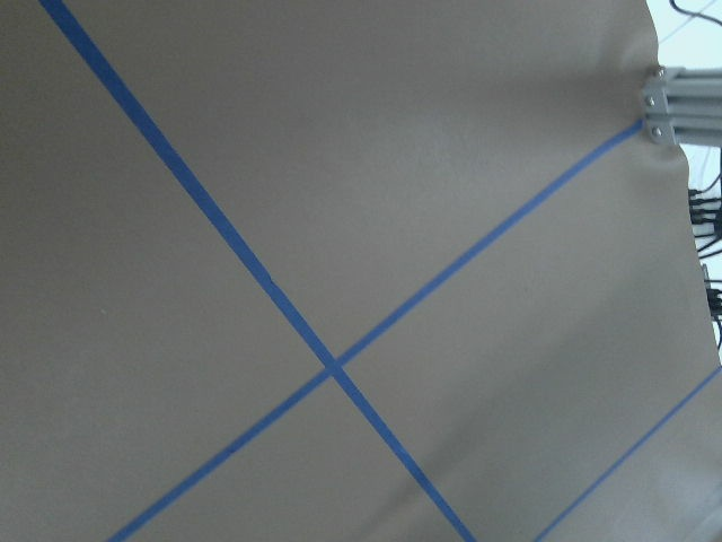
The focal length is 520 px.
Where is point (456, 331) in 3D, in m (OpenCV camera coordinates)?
(0.086, 0.052, 0.470)

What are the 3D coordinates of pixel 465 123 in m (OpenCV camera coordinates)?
(0.081, -0.117, 0.409)

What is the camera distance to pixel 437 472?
515 millimetres

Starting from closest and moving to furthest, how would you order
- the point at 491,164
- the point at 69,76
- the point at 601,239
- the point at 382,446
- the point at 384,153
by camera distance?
the point at 69,76
the point at 384,153
the point at 491,164
the point at 382,446
the point at 601,239

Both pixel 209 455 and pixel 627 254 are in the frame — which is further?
pixel 627 254

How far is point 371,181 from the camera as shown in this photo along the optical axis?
390mm

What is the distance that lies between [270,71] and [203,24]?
0.047 meters

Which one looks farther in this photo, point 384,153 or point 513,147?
point 513,147

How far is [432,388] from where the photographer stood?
0.479m

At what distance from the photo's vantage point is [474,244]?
0.449m

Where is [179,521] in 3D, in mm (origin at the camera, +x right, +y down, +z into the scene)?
(-141, 194, 409)

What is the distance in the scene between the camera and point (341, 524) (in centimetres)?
48.2

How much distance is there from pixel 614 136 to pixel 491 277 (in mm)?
173

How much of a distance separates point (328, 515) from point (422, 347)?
0.575 ft

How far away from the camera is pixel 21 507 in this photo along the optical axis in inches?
13.90

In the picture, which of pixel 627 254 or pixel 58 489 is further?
pixel 627 254

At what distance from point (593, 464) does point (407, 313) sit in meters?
0.360

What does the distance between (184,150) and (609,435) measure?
56.8 centimetres

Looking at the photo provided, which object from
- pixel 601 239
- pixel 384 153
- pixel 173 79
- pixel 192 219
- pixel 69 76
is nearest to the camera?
pixel 69 76

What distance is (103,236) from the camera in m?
0.324

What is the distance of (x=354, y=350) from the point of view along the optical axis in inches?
16.93

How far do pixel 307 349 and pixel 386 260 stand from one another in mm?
94

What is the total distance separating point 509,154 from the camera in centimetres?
43.5
